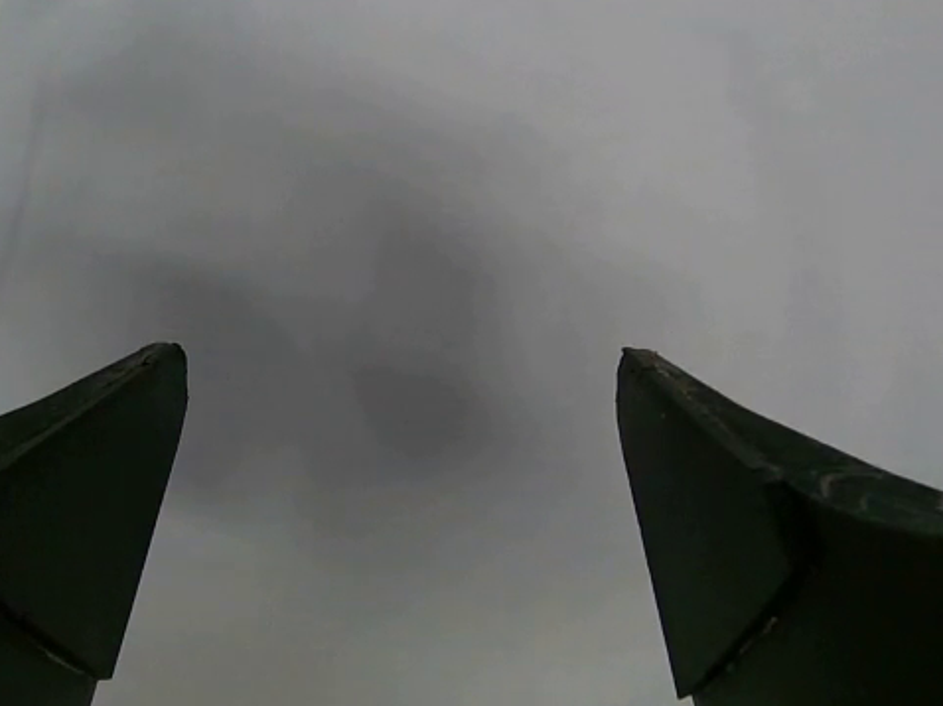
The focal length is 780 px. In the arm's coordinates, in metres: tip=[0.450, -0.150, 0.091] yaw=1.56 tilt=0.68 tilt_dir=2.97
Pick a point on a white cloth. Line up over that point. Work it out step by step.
White cloth: at (411, 107)
Where the gripper would land: (378, 285)
Error right in the picture ≈ 0.009 m
Error up in the picture ≈ 0.048 m
Picture right, in the arm's axes = (cos(yaw), sin(yaw)) = (cos(1.56), sin(1.56)) = (0.011, 1.000)
Picture up, in the arm's axes = (-sin(yaw), cos(yaw)) = (-1.000, 0.011)
Move = error right × picture right + error up × picture up = 0.009 × (0.011, 1.000) + 0.048 × (-1.000, 0.011) = (-0.048, 0.010) m
Target = tip + move = (0.450, -0.150) + (-0.048, 0.010) = (0.402, -0.140) m
Length of the move = √((-0.048)² + 0.010²) = 0.049 m
Lined up before the move (within 0.02 m)? 0.049 ≥ 0.02, so no
